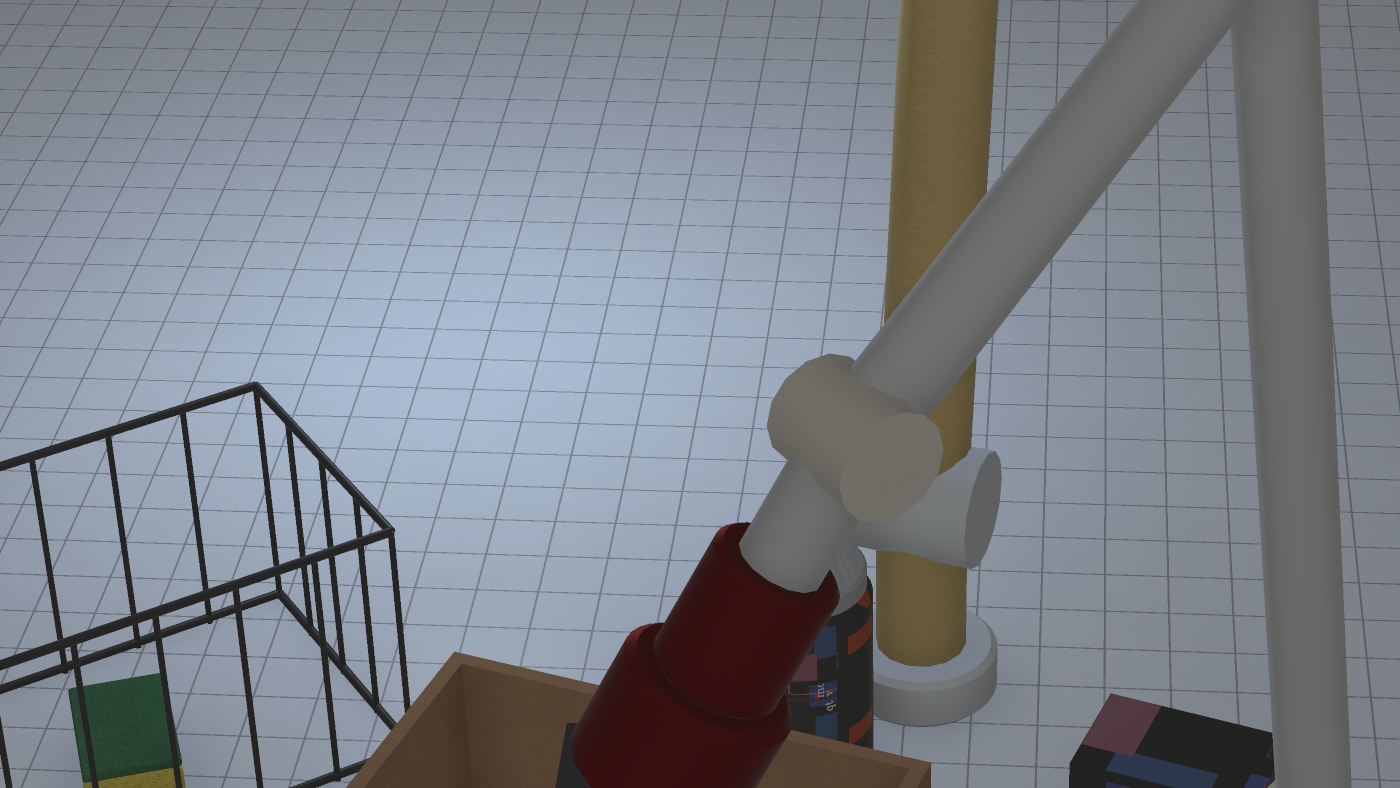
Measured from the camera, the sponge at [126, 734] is 213 cm away.
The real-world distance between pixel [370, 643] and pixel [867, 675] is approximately 32 cm.
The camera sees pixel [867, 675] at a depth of 208 cm.
